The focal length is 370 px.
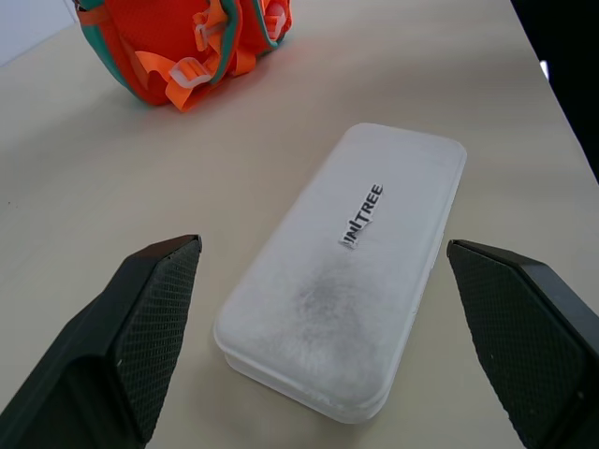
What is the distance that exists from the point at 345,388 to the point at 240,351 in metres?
0.04

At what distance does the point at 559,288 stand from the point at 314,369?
8.2 cm

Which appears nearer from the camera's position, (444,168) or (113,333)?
(113,333)

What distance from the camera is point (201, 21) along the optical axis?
298 mm

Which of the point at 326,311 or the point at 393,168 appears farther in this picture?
the point at 393,168

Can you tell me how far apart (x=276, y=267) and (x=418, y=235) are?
6.4 centimetres

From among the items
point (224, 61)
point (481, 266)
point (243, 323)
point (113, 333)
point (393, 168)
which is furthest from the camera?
point (224, 61)

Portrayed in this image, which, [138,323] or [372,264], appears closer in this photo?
[138,323]

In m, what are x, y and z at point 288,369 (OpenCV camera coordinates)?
(-0.004, 0.050, 0.128)

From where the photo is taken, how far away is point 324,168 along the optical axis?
202 millimetres

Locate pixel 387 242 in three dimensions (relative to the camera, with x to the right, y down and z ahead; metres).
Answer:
(0.038, 0.007, 0.160)

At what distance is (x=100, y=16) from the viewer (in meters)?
0.28

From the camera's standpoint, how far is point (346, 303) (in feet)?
0.46

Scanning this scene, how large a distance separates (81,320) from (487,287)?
3.24 inches

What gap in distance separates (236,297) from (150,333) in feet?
0.26

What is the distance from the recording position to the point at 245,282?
152 mm

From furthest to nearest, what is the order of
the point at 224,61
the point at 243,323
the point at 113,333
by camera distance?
the point at 224,61 > the point at 243,323 > the point at 113,333

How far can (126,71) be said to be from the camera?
30.9cm

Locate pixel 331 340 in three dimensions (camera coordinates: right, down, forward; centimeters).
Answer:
(1.1, 4.1, 13.2)

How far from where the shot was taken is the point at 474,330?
9.0 centimetres

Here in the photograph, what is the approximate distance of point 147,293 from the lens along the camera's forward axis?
0.221ft

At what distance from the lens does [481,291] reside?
3.39 inches
